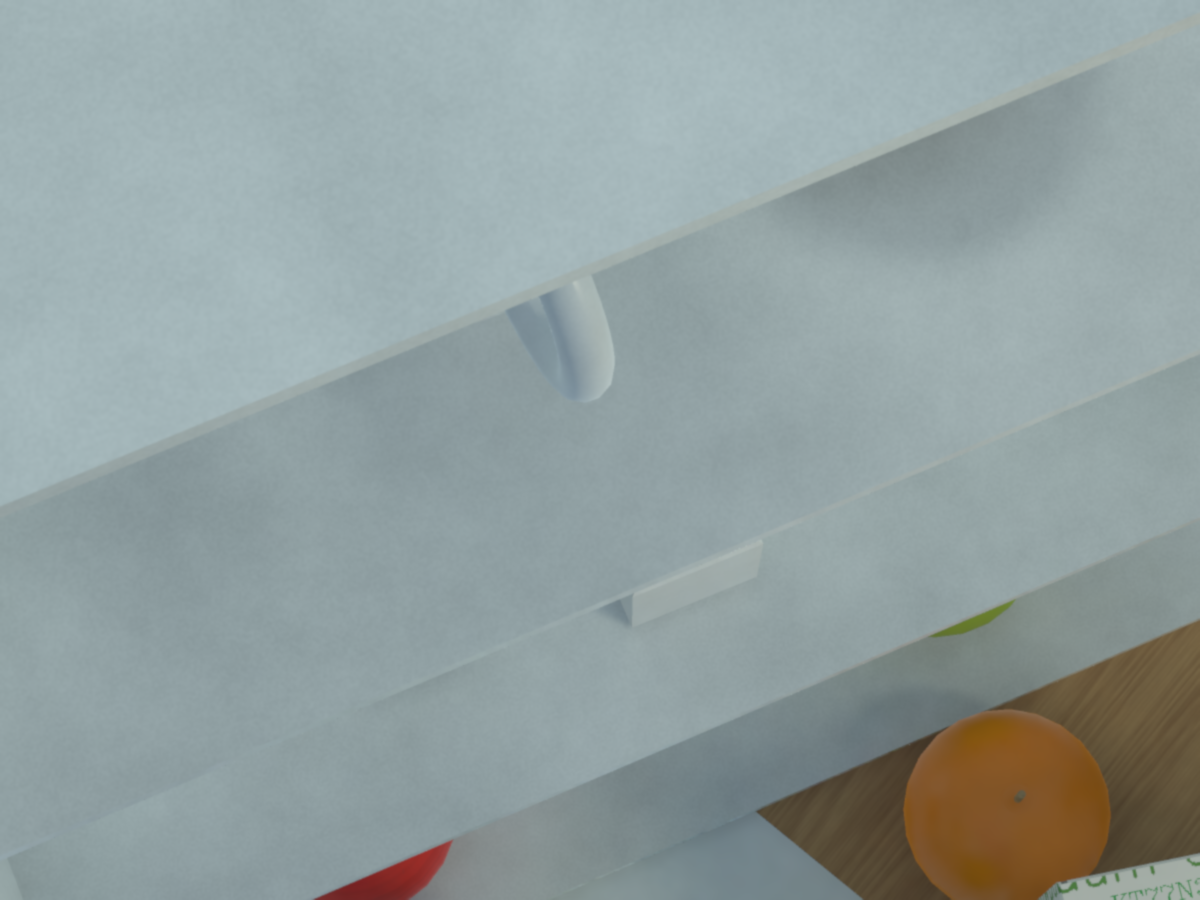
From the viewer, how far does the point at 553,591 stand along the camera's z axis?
2.096 ft

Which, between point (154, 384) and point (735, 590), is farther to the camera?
point (735, 590)

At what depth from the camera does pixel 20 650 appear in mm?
637

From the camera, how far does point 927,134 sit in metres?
0.434

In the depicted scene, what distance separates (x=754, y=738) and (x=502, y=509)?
1.463 ft

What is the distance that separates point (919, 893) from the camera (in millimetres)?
1068

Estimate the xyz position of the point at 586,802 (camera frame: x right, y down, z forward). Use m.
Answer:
(-0.004, 0.115, 1.071)

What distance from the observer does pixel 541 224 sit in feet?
1.399

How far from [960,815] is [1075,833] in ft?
0.118

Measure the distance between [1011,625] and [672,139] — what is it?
0.674m

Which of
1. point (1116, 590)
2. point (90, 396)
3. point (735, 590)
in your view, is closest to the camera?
point (90, 396)

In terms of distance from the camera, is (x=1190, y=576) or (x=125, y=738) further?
(x=1190, y=576)

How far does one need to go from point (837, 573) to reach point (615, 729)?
0.072 meters

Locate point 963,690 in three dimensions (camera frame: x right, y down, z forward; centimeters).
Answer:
(11.9, 7.9, 107.9)

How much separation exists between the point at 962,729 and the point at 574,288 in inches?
19.78

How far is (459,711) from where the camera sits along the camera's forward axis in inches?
33.69

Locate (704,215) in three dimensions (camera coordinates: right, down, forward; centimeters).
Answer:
(1.4, -3.0, 42.7)

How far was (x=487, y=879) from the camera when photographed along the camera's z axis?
41.91 inches

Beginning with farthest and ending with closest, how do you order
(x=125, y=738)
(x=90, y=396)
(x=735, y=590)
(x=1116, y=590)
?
1. (x=1116, y=590)
2. (x=735, y=590)
3. (x=125, y=738)
4. (x=90, y=396)

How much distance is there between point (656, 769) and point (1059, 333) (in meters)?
0.447

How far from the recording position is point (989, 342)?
2.135 feet

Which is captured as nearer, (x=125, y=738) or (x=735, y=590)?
(x=125, y=738)

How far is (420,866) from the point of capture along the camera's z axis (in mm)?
1020
